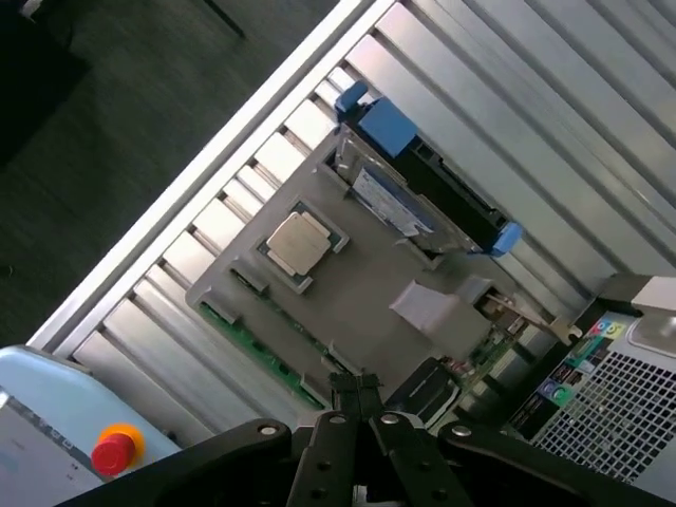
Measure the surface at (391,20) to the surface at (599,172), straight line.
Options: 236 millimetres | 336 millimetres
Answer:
236 millimetres
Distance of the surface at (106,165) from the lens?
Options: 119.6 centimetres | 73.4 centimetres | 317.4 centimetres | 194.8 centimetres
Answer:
119.6 centimetres
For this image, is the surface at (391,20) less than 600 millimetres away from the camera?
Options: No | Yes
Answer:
Yes
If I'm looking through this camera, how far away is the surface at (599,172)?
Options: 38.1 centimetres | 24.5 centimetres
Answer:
38.1 centimetres
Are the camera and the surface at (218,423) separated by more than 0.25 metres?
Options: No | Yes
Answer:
Yes
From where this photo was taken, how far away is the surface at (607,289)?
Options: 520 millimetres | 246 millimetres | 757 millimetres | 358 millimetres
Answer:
358 millimetres
